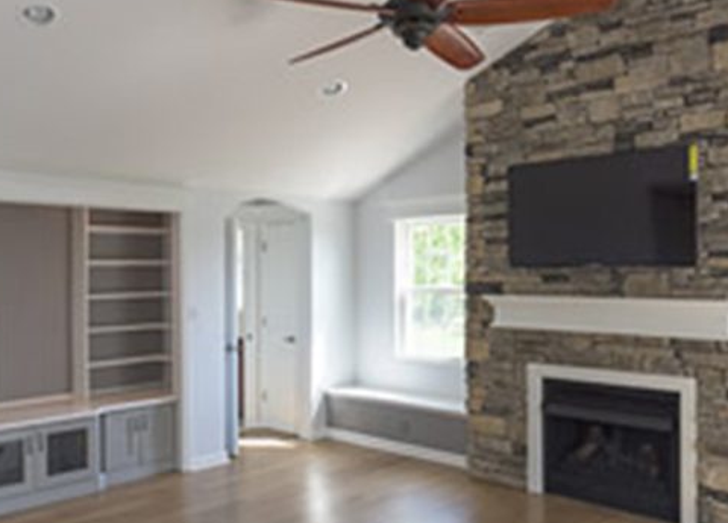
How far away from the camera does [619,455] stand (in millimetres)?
5230

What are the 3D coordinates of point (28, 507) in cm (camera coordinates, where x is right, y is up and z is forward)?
(-226, -165, 508)

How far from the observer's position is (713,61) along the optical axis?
15.3 ft

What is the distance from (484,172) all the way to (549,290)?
41.0 inches

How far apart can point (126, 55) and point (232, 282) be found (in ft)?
8.57

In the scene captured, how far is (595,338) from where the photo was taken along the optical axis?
521cm

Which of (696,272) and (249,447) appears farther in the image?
(249,447)

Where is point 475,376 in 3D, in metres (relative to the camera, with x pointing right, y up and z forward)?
(0.85, -0.88, 5.89)

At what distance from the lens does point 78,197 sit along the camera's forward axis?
5.50 meters

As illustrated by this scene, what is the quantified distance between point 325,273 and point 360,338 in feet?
2.55

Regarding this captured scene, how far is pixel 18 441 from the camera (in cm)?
506

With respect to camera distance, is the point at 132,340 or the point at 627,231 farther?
the point at 132,340

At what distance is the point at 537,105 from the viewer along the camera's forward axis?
553 cm

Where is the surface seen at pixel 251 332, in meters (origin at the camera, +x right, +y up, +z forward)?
(-1.14, -0.72, 7.67)

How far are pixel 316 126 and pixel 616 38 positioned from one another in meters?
2.18

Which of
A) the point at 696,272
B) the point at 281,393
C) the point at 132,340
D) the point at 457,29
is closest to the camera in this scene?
the point at 457,29

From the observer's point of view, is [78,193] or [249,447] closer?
[78,193]

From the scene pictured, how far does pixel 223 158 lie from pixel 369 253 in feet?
6.86

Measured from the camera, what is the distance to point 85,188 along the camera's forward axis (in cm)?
553

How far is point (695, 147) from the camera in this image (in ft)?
15.5

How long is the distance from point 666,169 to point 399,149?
2461 mm

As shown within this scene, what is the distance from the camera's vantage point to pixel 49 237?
19.2 feet

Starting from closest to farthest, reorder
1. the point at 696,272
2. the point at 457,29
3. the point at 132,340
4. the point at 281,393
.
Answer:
1. the point at 457,29
2. the point at 696,272
3. the point at 132,340
4. the point at 281,393
